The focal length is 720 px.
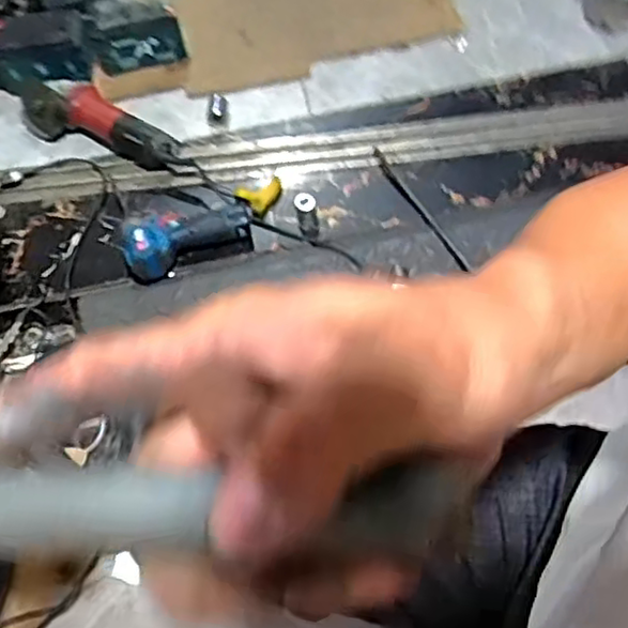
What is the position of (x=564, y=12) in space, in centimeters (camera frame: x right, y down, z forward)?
(47.8, -57.7, 132.2)

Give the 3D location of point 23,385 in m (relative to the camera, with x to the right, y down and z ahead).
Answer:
(-0.081, 0.020, 0.205)

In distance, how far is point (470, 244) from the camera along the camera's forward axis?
110.3cm

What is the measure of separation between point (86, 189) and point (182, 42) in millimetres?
333

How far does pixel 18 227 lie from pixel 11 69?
1.033 ft

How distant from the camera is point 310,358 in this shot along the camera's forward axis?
0.195 meters

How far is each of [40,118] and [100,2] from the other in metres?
0.237

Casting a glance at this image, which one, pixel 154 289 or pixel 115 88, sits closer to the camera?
pixel 154 289

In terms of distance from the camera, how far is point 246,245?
1081 mm

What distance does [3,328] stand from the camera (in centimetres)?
112.0

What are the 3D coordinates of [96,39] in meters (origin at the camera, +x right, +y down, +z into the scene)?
(-0.388, -0.492, 1.276)

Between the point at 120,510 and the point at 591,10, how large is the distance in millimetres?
1416

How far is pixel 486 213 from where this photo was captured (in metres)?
1.106

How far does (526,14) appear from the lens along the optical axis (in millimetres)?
1320

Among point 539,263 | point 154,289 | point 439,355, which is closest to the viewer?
point 439,355

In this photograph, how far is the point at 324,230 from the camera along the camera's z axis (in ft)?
3.620

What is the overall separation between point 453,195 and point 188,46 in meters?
0.564

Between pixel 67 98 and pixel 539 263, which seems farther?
pixel 67 98

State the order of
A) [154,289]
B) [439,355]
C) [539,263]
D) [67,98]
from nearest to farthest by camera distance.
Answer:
[439,355] < [539,263] < [154,289] < [67,98]

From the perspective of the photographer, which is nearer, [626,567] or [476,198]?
[626,567]

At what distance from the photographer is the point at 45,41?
4.089ft

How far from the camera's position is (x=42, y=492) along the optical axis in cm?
19.0

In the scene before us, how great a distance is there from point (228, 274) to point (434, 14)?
705 mm
